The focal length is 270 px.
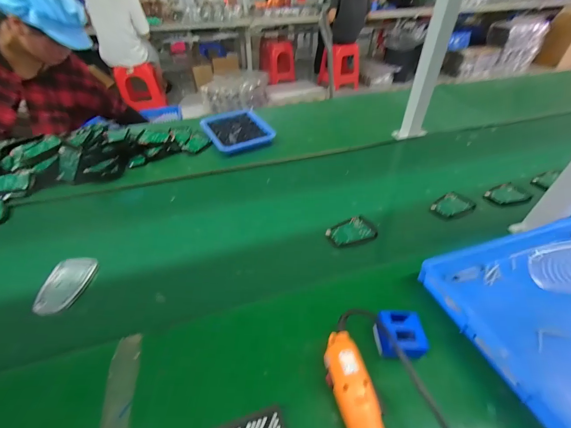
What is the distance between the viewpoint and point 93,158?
699 mm

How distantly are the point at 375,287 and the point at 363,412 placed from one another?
23.5 centimetres

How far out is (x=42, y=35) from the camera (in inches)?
33.42

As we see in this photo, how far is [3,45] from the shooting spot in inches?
35.06

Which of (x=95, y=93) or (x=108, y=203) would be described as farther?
(x=95, y=93)

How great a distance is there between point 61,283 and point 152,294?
161 mm

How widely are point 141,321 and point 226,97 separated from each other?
8.732 ft

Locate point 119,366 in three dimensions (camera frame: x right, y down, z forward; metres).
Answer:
(-0.219, 0.200, 0.357)

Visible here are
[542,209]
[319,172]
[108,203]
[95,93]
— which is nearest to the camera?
[542,209]

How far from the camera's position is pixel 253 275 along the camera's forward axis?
1.584 ft

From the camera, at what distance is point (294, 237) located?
546mm

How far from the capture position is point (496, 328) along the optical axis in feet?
1.247

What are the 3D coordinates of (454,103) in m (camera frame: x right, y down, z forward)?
(0.728, -0.475, 1.167)

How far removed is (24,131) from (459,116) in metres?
1.726

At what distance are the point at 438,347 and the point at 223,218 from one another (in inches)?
17.88

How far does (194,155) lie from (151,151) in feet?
0.365

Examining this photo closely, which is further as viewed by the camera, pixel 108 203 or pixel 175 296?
pixel 108 203

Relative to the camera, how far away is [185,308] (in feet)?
1.416

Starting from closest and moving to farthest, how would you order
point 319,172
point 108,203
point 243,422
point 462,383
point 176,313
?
point 243,422, point 462,383, point 176,313, point 108,203, point 319,172

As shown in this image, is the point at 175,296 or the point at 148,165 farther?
the point at 148,165

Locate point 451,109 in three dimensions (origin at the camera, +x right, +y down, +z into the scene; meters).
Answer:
(0.727, -0.457, 1.189)

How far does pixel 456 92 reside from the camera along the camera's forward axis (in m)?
1.141

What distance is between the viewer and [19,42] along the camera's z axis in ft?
2.982
